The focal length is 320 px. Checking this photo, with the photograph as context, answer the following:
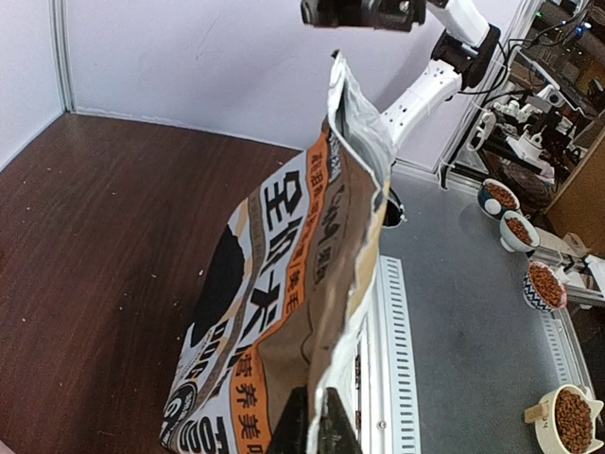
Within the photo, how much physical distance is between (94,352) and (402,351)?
41.0 centimetres

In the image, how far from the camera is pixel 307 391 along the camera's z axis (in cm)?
8.0

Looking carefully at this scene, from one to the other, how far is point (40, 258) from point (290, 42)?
0.606m

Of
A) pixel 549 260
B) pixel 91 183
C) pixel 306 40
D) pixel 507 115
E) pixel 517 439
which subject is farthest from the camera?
pixel 507 115

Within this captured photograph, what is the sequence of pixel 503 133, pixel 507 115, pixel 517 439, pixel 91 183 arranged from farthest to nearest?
pixel 503 133 > pixel 507 115 > pixel 91 183 > pixel 517 439

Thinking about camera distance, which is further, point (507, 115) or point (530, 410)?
point (507, 115)

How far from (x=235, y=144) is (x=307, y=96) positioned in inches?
7.43

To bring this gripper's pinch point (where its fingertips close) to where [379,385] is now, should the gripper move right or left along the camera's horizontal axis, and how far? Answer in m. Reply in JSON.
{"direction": "right", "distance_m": 0.088}

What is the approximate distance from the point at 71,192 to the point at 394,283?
0.588m

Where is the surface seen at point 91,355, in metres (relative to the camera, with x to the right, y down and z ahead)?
(-0.268, 0.144, 0.307)

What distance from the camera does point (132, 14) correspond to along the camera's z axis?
0.511 m

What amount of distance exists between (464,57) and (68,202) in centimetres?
72.9

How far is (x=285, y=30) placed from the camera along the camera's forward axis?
1.816 ft

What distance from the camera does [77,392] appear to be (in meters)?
0.271

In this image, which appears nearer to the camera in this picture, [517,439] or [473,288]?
[517,439]

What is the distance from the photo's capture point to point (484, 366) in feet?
1.391

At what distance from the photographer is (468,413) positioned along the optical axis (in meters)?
0.366

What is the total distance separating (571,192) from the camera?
213.3cm

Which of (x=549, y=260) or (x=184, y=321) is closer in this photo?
(x=184, y=321)

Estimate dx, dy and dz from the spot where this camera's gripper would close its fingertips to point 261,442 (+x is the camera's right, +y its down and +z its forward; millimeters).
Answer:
(-19, 22, 6)

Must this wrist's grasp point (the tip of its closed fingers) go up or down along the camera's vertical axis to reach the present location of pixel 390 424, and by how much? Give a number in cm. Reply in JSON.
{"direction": "down", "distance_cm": 18.1}

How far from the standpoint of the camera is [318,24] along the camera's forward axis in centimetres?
18.7

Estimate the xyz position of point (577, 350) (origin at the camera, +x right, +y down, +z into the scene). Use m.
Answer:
(0.565, 0.241, 0.483)

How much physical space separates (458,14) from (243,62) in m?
0.447

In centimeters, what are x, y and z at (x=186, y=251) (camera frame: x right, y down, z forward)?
(-18.4, 2.1, 44.7)

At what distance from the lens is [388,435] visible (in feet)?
1.091

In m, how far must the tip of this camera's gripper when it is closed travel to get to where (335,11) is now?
0.261
